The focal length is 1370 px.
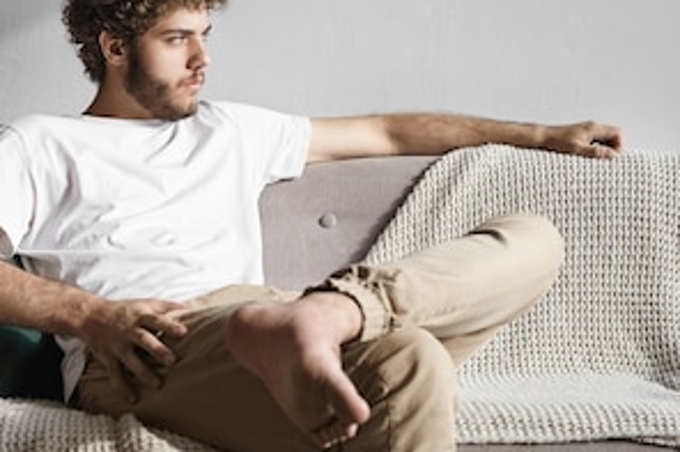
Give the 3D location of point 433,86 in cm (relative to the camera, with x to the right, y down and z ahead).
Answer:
(18, -27, 266)

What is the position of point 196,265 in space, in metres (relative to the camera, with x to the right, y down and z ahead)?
(-0.23, 0.06, 2.19)

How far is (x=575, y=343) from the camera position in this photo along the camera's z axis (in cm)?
229

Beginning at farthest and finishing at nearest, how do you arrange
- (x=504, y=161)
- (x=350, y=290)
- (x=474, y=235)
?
(x=504, y=161) → (x=474, y=235) → (x=350, y=290)

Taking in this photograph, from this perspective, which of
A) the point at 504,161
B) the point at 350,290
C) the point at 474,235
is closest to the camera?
the point at 350,290

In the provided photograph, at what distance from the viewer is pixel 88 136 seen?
2257 millimetres

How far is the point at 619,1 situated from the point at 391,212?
24.7 inches

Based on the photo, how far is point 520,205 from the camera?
7.79ft

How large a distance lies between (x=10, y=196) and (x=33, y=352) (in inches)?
9.6

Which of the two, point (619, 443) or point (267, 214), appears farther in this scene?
point (267, 214)

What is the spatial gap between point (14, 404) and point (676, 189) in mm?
1152

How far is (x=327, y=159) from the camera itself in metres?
2.50

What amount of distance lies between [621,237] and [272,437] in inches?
33.8

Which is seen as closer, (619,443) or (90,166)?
(619,443)

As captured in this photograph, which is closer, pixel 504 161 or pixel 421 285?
pixel 421 285

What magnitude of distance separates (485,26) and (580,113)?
249mm

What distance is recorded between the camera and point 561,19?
2.62 metres

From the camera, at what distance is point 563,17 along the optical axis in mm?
2621

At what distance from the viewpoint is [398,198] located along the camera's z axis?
96.1 inches

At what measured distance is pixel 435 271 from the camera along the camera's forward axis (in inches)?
70.7

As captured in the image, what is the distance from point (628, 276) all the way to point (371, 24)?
73cm

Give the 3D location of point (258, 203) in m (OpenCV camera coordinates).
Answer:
(-0.14, -0.04, 2.44)

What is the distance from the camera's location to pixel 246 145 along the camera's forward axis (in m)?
2.38
